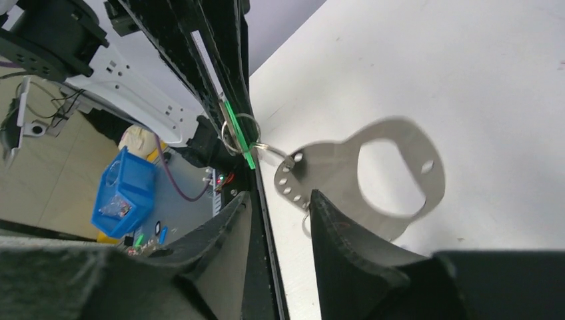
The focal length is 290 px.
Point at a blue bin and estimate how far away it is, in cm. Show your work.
Position in the image: (128, 176)
Edge pixels: (102, 231), (146, 161)
Apparent size = √((146 - 102)² + (231 - 161)²) = 83 px
Actual size ≈ 24.5 cm
Depth = focal length · actual size / apparent size = 290 · 24.5 / 83 = 85.6 cm
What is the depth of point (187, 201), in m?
0.71
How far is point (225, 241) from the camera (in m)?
0.08
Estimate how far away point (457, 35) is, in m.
0.39
